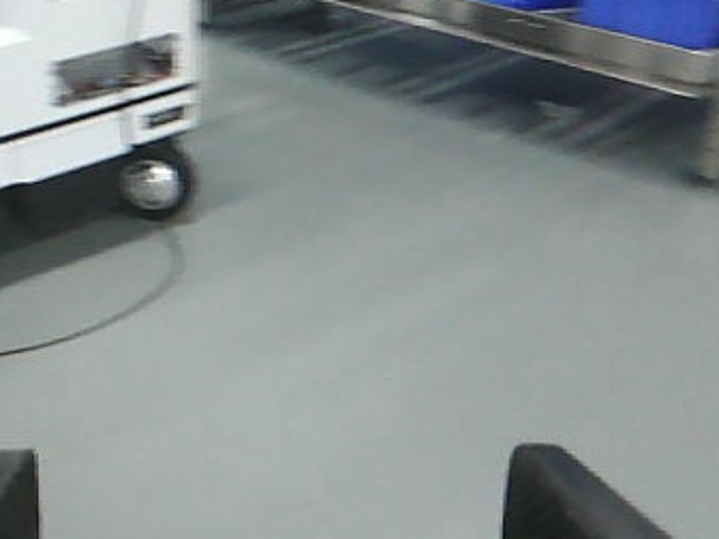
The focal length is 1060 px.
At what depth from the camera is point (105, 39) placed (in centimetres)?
216.4

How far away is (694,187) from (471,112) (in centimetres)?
72.3

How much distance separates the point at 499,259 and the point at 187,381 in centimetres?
82.6

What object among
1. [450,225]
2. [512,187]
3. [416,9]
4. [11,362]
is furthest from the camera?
[416,9]

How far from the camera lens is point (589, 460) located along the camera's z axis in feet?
5.851

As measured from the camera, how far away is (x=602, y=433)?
1850 millimetres

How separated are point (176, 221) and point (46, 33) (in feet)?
1.942

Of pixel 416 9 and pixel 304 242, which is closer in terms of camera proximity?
pixel 304 242

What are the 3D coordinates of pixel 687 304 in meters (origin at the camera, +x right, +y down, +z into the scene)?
(0.674, 0.073, 2.257)

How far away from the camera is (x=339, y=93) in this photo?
335.0 centimetres

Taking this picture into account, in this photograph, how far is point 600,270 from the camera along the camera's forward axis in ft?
7.776

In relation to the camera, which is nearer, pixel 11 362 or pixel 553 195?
pixel 11 362

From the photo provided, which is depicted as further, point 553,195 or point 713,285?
point 553,195

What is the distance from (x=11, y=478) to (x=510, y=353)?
198.4cm

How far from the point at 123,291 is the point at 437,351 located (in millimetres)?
667

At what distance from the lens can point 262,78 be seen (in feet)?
11.325

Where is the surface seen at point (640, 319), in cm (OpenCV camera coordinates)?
(56.4, 10.1, 219.5)

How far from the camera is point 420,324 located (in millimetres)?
2132

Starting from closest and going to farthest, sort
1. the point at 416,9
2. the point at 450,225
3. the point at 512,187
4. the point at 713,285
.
1. the point at 713,285
2. the point at 450,225
3. the point at 512,187
4. the point at 416,9

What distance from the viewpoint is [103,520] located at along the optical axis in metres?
1.579

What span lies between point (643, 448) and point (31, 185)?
142.0 centimetres

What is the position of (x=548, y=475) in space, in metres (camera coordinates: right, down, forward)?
(0.019, 0.021, 0.109)

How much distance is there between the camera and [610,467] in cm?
177.0
